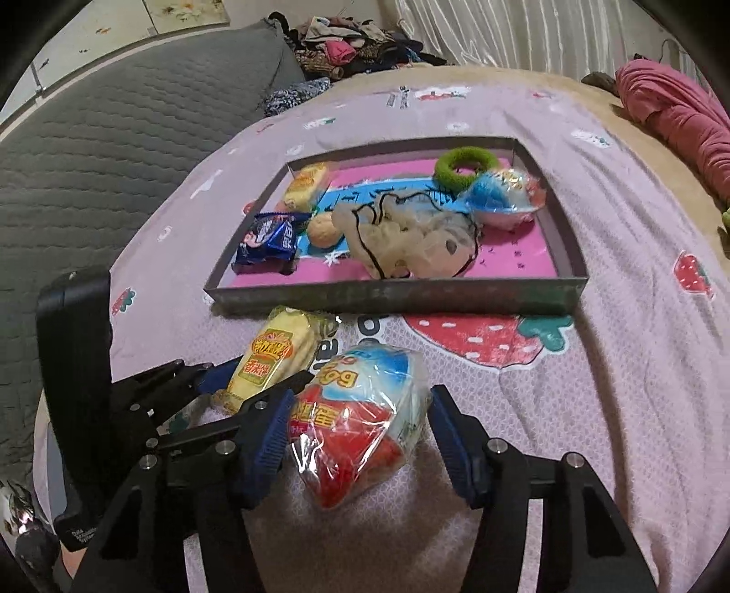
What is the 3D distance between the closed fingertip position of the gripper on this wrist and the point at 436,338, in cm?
6.8

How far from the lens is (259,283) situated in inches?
9.76

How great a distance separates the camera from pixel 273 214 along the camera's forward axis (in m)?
0.28

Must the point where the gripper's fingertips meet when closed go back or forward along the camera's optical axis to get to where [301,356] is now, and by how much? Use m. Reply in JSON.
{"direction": "forward", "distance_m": 0.045}

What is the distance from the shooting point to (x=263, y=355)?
16.8cm

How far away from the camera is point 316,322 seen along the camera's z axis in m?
0.19

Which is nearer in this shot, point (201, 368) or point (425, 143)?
point (201, 368)

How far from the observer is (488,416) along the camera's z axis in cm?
13.2

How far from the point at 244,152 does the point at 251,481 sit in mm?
651

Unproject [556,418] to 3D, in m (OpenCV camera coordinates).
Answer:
(0.105, 0.053, 0.118)

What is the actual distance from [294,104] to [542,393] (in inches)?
48.17

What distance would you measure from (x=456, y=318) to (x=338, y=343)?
82 mm

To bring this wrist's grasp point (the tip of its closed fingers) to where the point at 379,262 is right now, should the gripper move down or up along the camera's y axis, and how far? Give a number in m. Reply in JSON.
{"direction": "up", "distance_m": 0.069}

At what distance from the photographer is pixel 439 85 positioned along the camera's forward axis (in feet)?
1.77

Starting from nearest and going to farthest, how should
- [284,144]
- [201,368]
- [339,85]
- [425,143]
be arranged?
[201,368] → [425,143] → [284,144] → [339,85]

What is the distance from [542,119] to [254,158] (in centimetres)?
54.1

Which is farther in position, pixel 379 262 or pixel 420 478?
pixel 379 262

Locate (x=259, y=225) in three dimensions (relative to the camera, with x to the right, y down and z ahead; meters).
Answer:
(-0.106, -0.096, 0.263)

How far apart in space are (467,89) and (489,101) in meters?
0.15

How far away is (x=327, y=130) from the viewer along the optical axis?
1.422ft

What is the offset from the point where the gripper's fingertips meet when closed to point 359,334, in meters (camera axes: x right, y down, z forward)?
(-0.003, -0.026, 0.063)

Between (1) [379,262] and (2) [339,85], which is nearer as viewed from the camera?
(1) [379,262]

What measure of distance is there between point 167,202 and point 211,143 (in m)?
0.38

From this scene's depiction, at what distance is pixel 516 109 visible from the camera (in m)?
0.35

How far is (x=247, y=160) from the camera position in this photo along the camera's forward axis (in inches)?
18.33

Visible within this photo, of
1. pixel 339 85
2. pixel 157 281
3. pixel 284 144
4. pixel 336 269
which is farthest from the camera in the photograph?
pixel 339 85

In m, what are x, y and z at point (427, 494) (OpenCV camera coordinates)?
(0.032, 0.086, 0.115)
